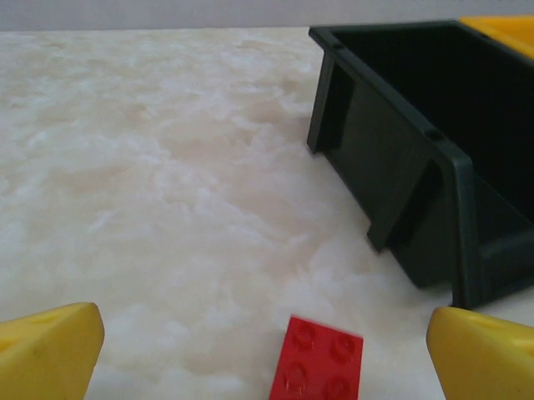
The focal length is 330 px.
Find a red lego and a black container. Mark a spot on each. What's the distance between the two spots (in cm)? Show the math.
Red lego: at (321, 366), depth: about 12.7 cm
Black container: at (400, 167), depth: about 15.8 cm
Offset across the image: about 9.2 cm
Depth offset = 15.8 - 12.7 = 3.1 cm
Straight-line distance = sqrt(offset across the image^2 + depth offset^2) = sqrt(9.2^2 + 3.1^2) = 9.7 cm
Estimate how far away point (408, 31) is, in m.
0.225
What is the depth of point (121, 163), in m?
0.229
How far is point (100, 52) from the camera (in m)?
0.349
